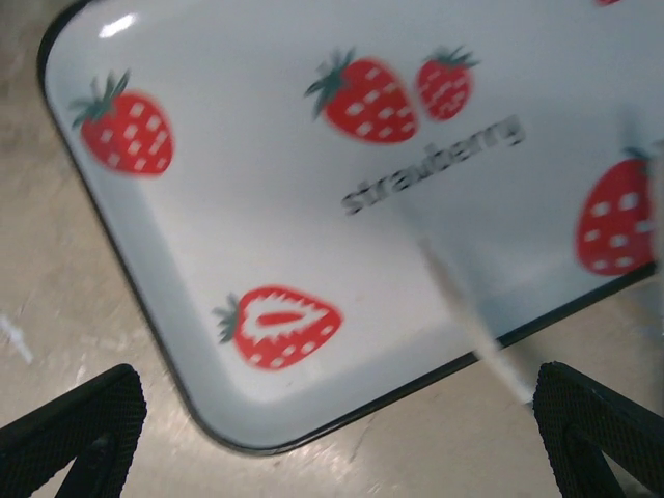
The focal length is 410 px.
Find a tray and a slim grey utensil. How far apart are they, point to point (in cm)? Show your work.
Tray: pixel (259, 156), depth ≈ 22.8 cm
Slim grey utensil: pixel (458, 301), depth ≈ 22.9 cm
Offset in the image plane ≈ 13.8 cm
Depth offset = 22.9 - 22.8 = 0.1 cm
Distance = √(offset in the image plane² + depth offset²) = √(13.8² + 0.1²) = 13.8 cm
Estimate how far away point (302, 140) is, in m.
0.228
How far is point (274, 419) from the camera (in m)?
0.227
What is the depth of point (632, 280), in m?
0.227
